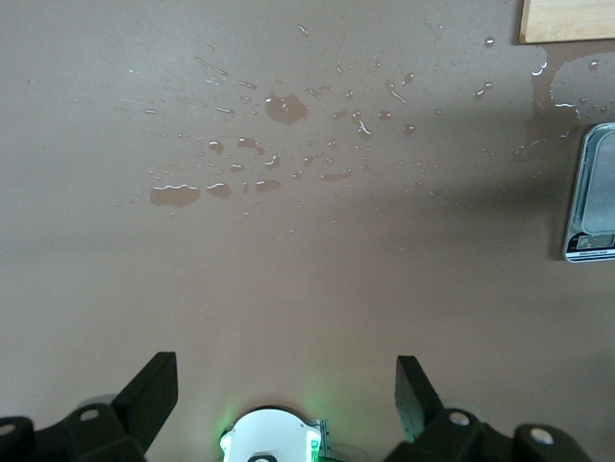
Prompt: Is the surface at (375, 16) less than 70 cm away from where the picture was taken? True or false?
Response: True

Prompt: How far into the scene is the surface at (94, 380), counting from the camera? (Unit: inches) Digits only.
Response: 25.9

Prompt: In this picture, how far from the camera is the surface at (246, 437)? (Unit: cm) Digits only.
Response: 64.4

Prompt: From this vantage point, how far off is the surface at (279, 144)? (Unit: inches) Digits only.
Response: 20.1

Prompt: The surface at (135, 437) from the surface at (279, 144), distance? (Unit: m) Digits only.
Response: 0.433

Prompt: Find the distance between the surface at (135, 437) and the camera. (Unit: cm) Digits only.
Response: 12.0

